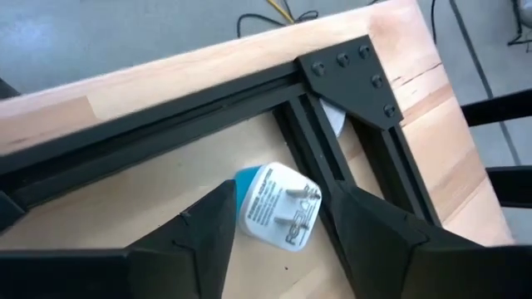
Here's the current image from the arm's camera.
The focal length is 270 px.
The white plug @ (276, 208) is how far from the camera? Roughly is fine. 11 cm
